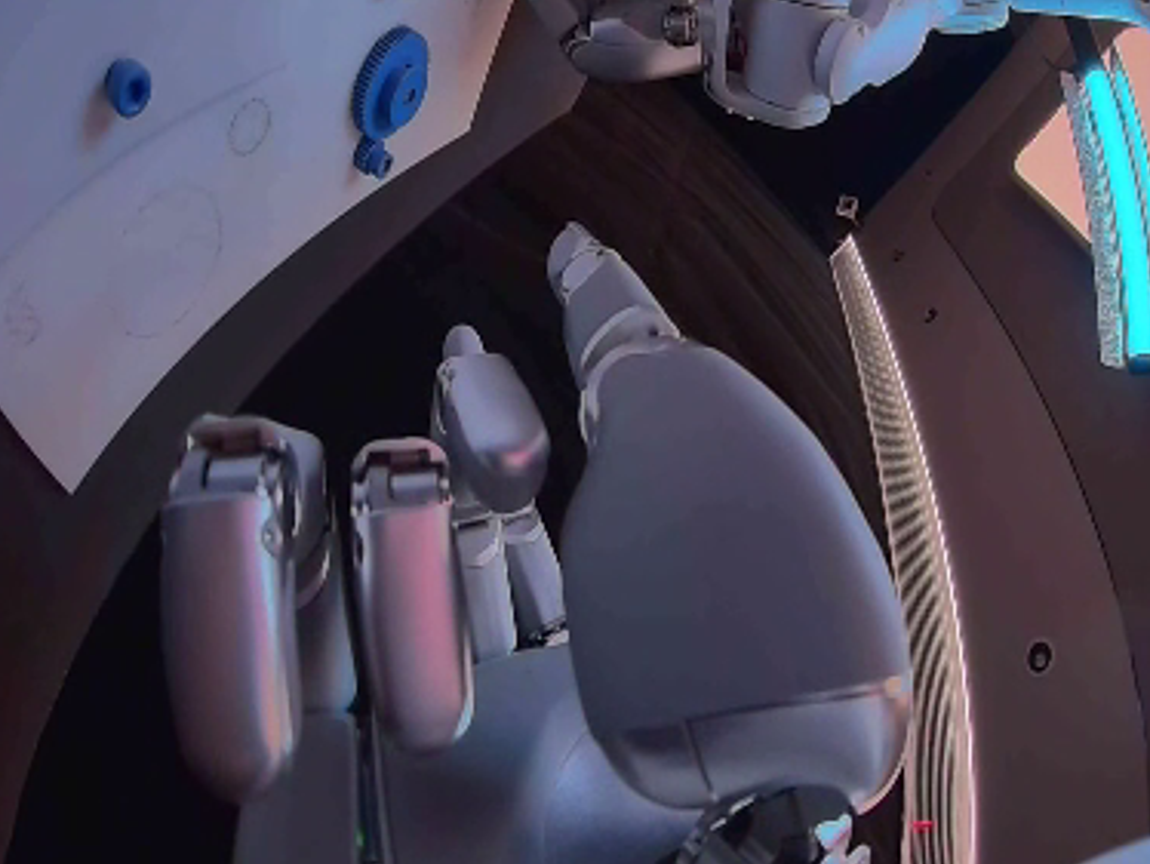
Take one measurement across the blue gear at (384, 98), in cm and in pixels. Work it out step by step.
Physical span ~ 5.5 cm
Edge pixels: (367, 133), (417, 34)
Span in pixels = sqrt((417 - 367)**2 + (133 - 34)**2) = 111 px
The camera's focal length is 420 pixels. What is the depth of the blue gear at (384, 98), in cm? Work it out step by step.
Distance = focal length * physical span / span in pixels = 420 * 5.5 / 111 = 20.8 cm
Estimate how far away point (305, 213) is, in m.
0.212
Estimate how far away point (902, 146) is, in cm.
209.9
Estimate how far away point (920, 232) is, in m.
1.863
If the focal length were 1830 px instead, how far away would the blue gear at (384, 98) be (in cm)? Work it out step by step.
Distance = focal length * physical span / span in pixels = 1830 * 5.5 / 111 = 90.7 cm
